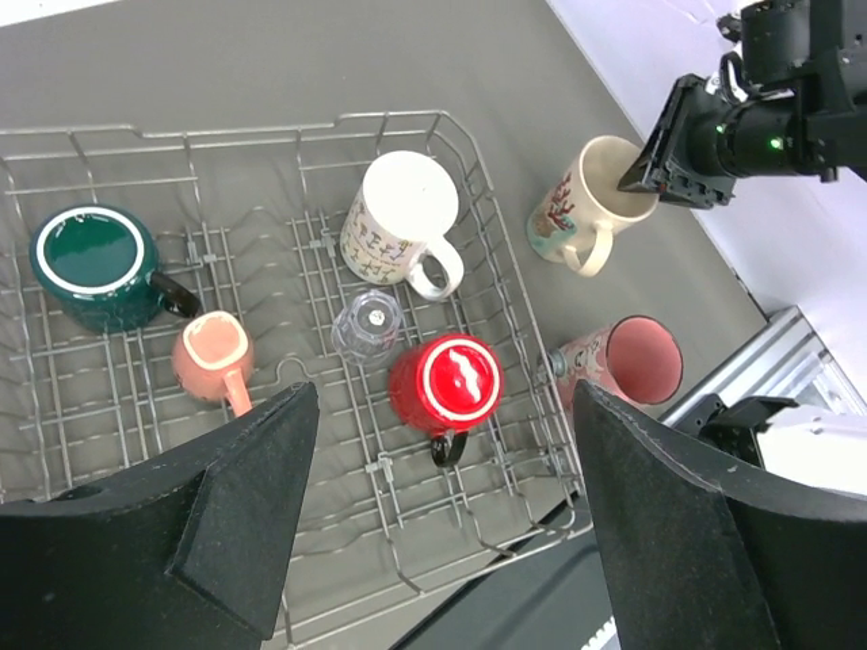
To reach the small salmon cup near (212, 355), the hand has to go left.
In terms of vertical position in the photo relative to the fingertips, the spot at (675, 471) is further down.
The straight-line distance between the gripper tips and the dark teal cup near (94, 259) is 0.368 m.
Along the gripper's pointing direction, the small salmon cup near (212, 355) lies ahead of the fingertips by 0.159 m.
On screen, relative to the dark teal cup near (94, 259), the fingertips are lower.
